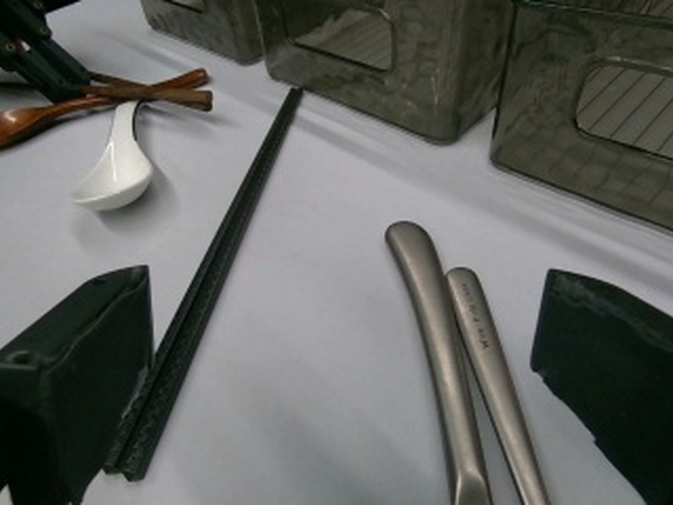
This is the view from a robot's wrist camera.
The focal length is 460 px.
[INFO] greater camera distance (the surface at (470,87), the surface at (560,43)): the surface at (470,87)
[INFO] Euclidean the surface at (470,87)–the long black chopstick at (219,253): 14.5 centimetres
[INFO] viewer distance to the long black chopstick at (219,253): 20.3 centimetres
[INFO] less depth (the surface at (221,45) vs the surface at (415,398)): the surface at (415,398)
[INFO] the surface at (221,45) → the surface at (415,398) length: 29.5 centimetres
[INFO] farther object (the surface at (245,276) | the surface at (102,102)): the surface at (102,102)
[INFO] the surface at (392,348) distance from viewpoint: 16.7 centimetres
